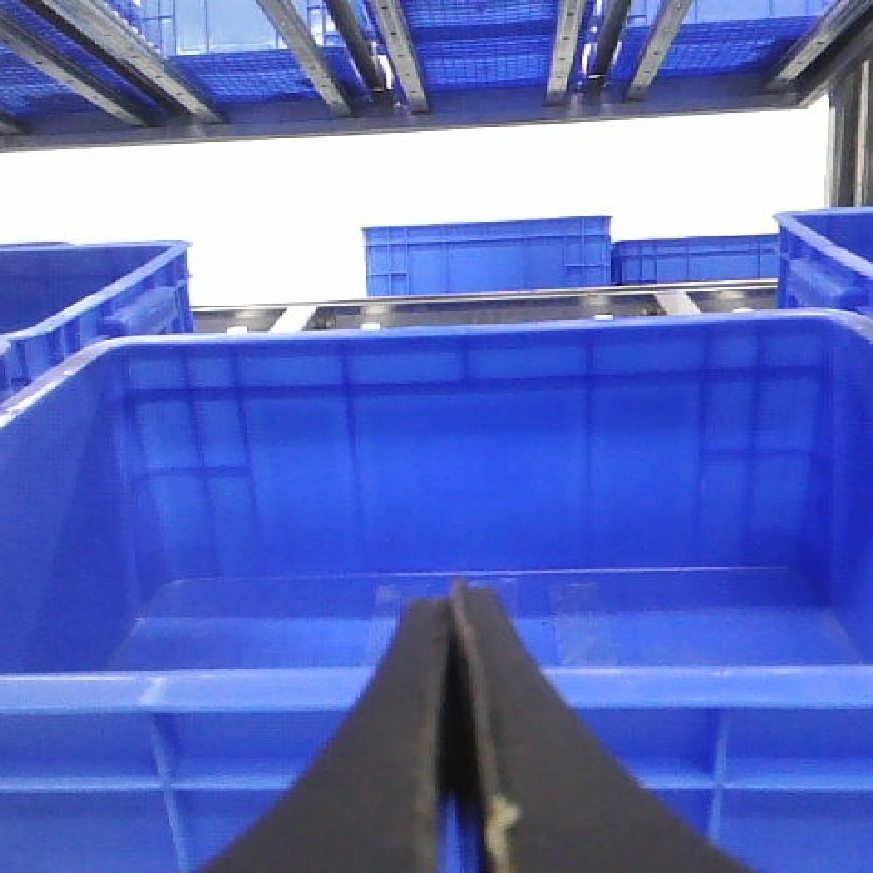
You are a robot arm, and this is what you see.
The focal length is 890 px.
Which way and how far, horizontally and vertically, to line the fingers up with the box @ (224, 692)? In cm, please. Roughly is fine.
Left 6 centimeters; down 7 centimeters.

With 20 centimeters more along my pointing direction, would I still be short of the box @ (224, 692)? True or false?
False.

